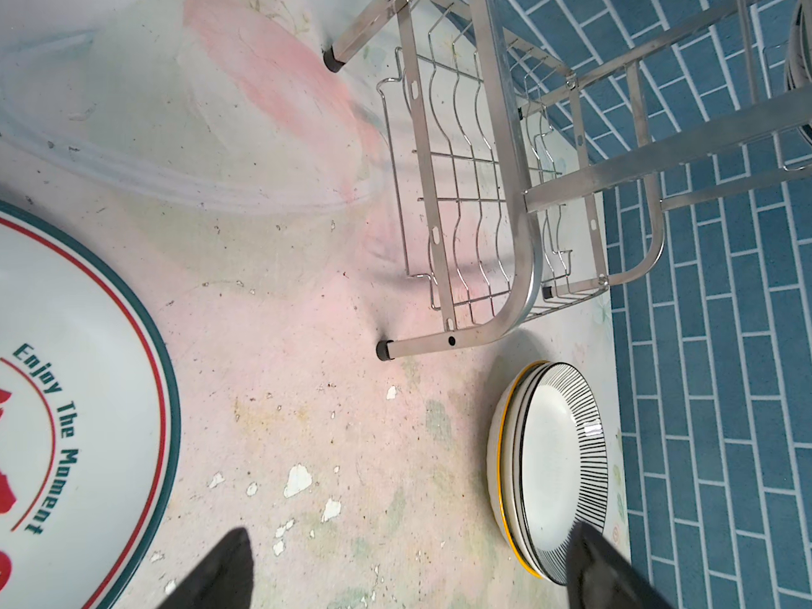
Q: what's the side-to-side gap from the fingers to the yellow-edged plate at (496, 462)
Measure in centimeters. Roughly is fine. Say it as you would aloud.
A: eight centimetres to the right
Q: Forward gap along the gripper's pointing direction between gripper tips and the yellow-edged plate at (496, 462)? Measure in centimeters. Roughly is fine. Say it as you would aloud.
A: twenty-one centimetres
